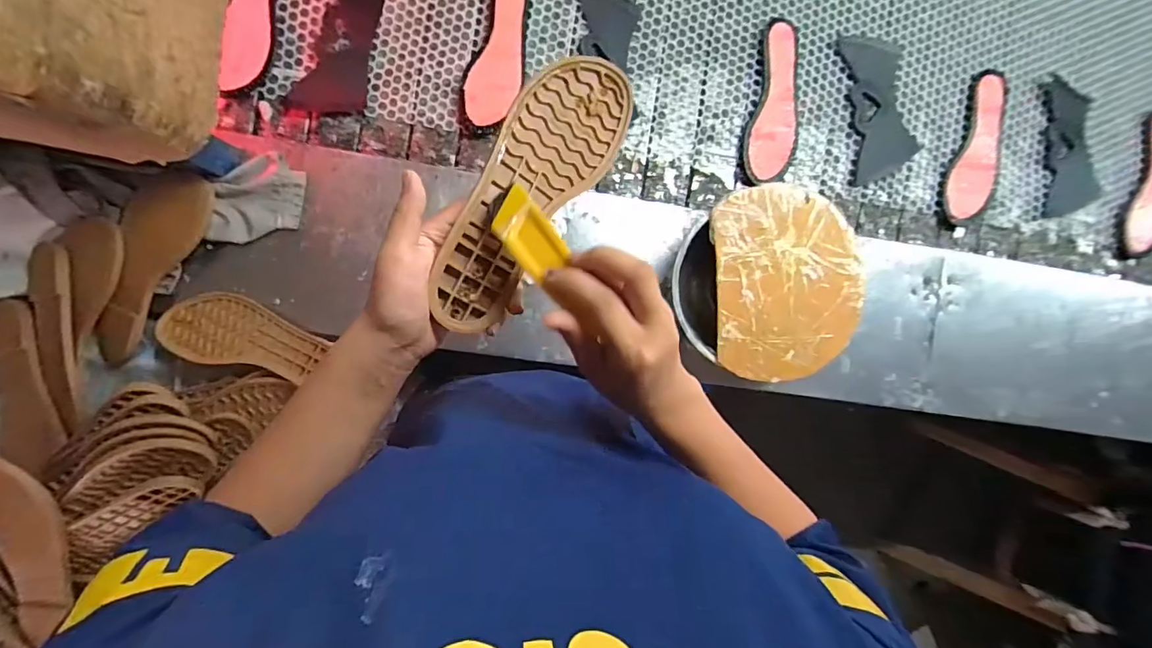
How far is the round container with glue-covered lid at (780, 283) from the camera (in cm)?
64.3
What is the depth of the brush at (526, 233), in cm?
32.9
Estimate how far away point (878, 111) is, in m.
0.736
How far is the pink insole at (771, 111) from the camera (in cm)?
71.0
